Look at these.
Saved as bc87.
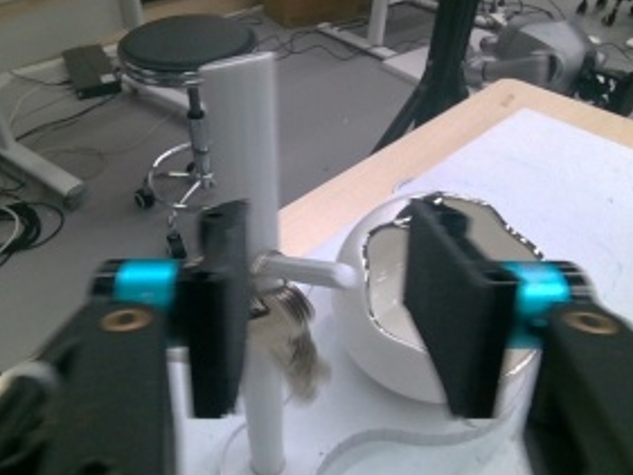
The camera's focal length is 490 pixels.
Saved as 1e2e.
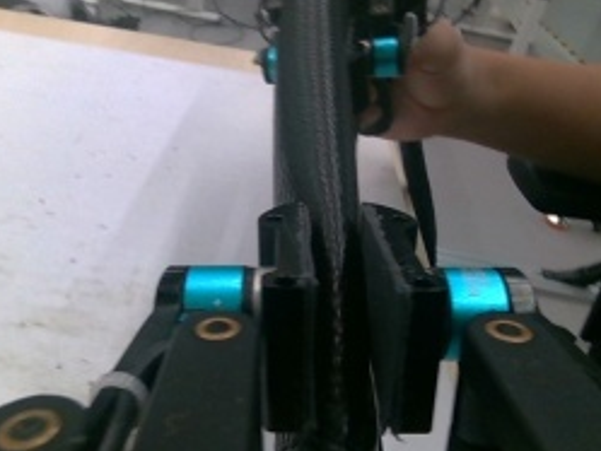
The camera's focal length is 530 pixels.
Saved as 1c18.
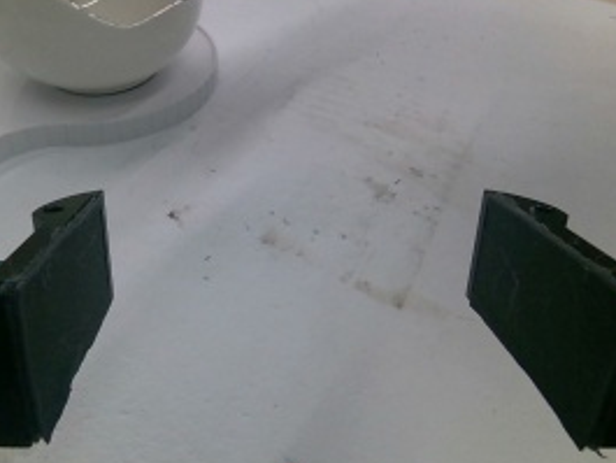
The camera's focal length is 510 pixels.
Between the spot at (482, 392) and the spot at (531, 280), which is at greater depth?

The spot at (482, 392)

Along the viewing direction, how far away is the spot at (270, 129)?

About 31.7 cm

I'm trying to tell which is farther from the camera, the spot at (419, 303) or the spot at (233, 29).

The spot at (233, 29)

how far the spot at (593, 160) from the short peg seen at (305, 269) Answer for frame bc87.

About 54.0 cm

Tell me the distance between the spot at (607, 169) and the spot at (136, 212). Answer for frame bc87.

About 123.7 cm

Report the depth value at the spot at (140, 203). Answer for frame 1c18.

About 25.7 cm

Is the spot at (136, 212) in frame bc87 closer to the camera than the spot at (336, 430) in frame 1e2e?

No

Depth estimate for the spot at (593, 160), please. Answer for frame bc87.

About 56.6 cm

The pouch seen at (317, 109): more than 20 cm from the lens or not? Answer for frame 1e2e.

No

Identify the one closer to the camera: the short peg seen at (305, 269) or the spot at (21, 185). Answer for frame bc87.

The short peg seen at (305, 269)

